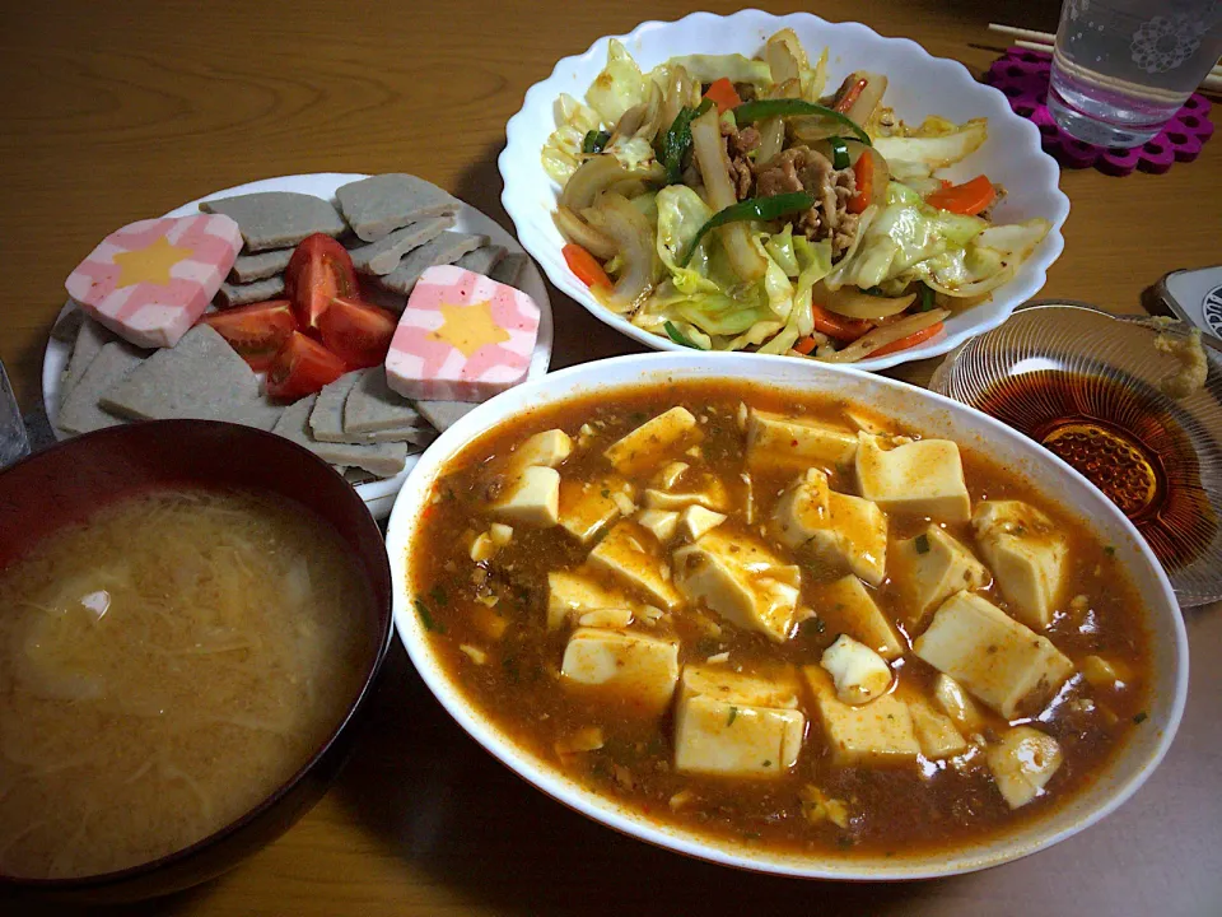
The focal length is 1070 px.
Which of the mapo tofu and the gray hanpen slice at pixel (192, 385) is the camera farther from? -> gray hanpen slice
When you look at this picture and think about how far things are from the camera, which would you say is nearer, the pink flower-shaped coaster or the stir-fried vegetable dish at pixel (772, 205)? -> stir-fried vegetable dish
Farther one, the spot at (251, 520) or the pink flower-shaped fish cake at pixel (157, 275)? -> pink flower-shaped fish cake at pixel (157, 275)
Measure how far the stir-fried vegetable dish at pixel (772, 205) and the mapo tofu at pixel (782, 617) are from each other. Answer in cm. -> 17.5
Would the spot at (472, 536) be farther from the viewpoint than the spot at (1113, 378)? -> no
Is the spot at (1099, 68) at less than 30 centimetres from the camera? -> no
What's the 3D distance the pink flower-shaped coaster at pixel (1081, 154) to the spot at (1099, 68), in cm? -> 3.9
